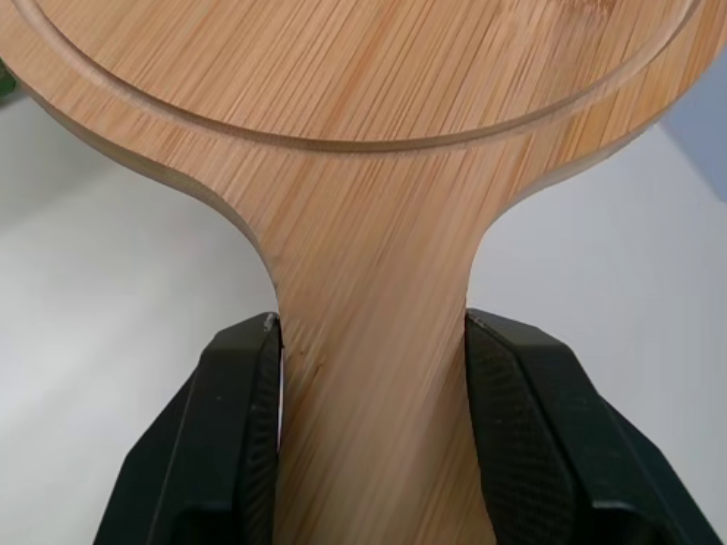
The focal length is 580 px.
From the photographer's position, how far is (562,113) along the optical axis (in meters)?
0.116

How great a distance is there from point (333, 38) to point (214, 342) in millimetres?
71

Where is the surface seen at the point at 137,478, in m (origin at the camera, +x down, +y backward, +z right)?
(0.023, -0.061, -0.025)

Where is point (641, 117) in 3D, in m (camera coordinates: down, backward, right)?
(-0.030, -0.116, 0.055)

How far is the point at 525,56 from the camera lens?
120 millimetres

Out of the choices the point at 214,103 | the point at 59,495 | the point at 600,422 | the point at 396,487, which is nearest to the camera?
the point at 600,422

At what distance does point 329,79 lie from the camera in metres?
0.114

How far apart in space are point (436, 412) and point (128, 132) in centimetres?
7.6

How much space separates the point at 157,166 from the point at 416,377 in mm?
61

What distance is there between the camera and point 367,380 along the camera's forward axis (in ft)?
0.301

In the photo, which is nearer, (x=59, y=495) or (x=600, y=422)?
(x=600, y=422)

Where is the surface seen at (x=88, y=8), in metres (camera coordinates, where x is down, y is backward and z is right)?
(-0.055, -0.115, -0.057)

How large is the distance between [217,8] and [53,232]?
142 millimetres

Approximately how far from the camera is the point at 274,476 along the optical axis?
8.0cm

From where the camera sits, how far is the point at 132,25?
0.378 feet

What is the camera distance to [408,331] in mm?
96

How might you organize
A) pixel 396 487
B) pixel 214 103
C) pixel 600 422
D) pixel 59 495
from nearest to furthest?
pixel 600 422 < pixel 396 487 < pixel 214 103 < pixel 59 495

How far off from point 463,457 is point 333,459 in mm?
20

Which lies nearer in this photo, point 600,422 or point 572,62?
point 600,422

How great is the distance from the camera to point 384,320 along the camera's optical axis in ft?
0.315

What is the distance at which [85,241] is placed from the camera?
224 mm

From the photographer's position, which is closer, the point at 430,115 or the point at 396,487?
the point at 396,487

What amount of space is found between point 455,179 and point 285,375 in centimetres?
4.8
